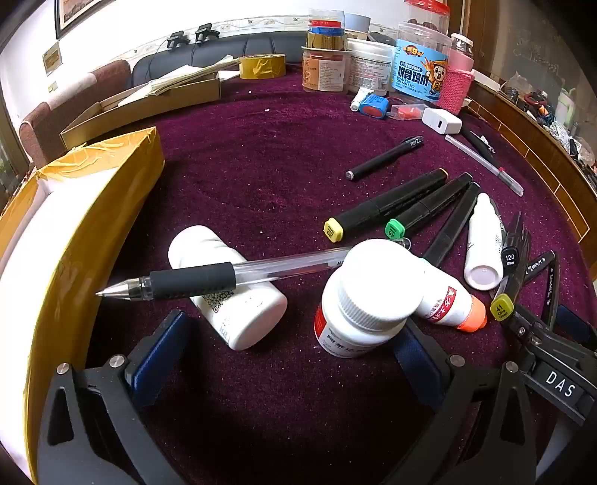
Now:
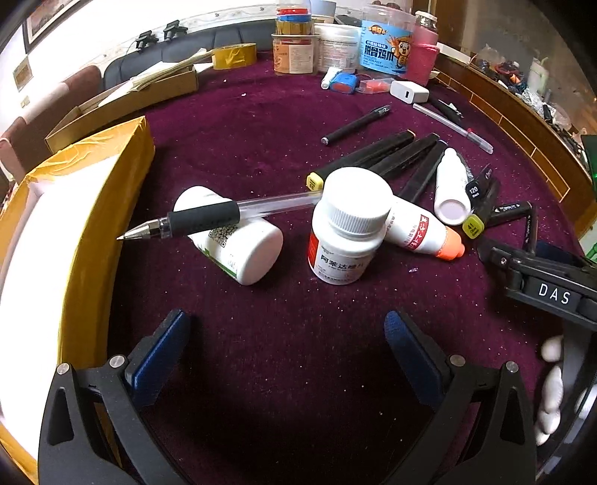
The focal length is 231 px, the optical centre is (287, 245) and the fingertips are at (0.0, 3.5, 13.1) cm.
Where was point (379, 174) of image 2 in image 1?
[407, 226]
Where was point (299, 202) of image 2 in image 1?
[311, 262]
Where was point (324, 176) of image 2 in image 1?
[345, 227]
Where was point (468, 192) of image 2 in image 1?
[503, 258]
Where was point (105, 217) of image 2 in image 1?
[91, 239]
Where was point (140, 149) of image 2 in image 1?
[145, 163]
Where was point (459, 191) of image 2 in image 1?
[493, 252]
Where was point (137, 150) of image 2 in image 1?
[142, 165]
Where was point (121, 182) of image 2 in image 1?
[116, 199]
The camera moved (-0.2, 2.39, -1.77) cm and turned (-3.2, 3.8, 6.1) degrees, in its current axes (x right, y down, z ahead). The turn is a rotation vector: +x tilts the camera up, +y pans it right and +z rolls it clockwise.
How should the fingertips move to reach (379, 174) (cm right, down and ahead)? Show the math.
In image 1: (407, 226)
Lens distortion: too large to triangulate
Depth ~ 15.4 cm
Right of the camera ~ 6.8 cm
Down from the camera ~ -5.2 cm
From the fingertips = (right, down, depth) - fingertips = (6.8, -5.2, 15.4) - (0.0, 3.5, 13.1) = (6.8, -8.7, 2.3) cm
Would closing now pinch that exact spot? no
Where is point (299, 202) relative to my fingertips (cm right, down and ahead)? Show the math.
In image 1: (311, 262)
Lens distortion: small
Corrected for the turn = (311, 262) rotated by (3.2, -3.8, -6.1) degrees = (297, 247)
Disparity in y = 247 - 202 = 45 px
Pixels from centre = 247 - 245 = 2 px
Depth = (focal length * move down - pixels from centre * move ahead) / disparity = (231 * 2.39 - 2 * (-1.77)) / 45 = (552.09 - (-3.54)) / 45 = 555.63 / 45 = 12.3 cm
Right of the camera = (x - centre x) * depth / focal length = (299 - 287) * 12.3 / 231 = 0.6 cm
Down from the camera = (y - centre y) * depth / focal length = (202 - 245) * 12.3 / 231 = -2.3 cm
From the fingertips = (right, down, depth) - fingertips = (0.6, -2.3, 12.3) - (0.0, 3.5, 13.1) = (0.6, -5.8, -0.8) cm
Would closing now pinch that exact spot? no
